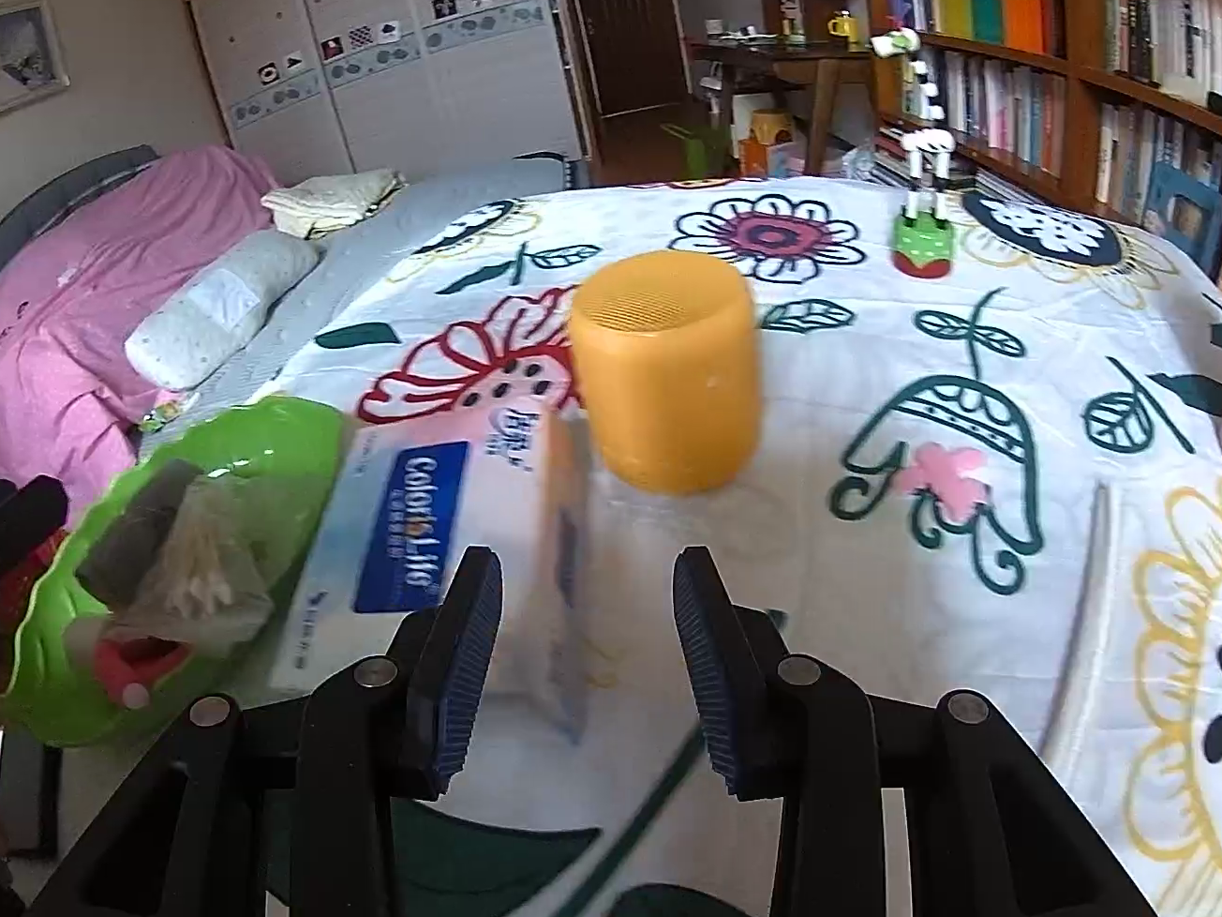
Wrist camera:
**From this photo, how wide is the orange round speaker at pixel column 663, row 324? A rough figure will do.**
66 millimetres

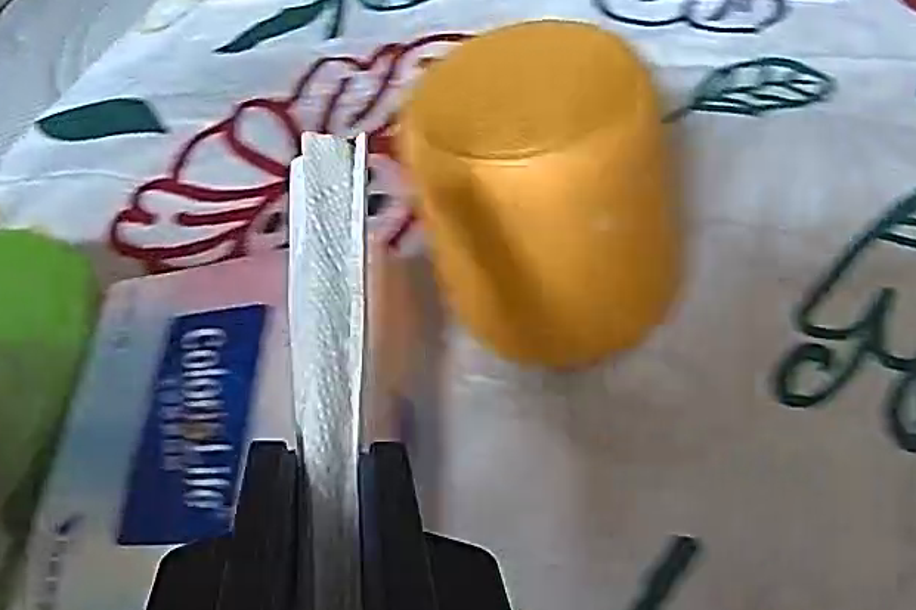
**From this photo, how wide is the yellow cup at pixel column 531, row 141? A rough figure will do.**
65 millimetres

